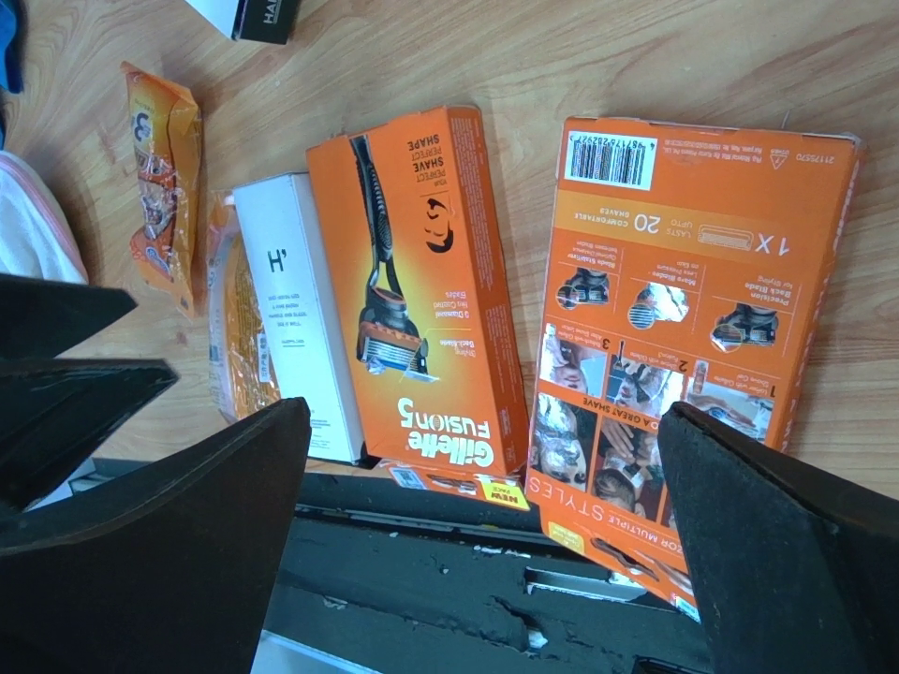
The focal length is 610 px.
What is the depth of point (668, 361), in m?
0.229
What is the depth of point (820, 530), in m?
0.075
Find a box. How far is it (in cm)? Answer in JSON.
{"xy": [700, 209], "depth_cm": 20.8}
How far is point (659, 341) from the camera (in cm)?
22.9
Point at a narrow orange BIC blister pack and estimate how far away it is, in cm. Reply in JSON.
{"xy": [164, 110], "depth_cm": 38.5}
